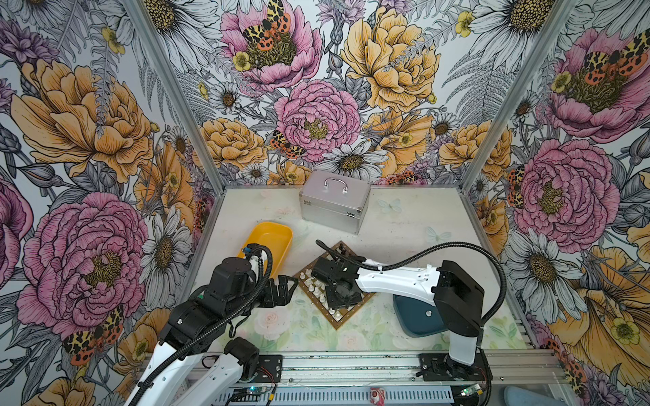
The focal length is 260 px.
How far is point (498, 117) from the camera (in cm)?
100.4
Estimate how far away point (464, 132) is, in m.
1.069
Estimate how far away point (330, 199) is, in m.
0.988
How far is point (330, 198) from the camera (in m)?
0.992
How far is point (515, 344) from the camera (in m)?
0.799
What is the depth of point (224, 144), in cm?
110.8
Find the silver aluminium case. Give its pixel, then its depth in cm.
(325, 198), 99.3 cm
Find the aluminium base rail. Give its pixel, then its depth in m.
(404, 369), 0.767 m
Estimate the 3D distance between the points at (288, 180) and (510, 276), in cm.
102.1
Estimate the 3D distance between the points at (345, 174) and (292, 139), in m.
0.304
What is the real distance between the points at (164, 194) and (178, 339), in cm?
60.7
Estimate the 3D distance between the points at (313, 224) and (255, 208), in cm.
28.6
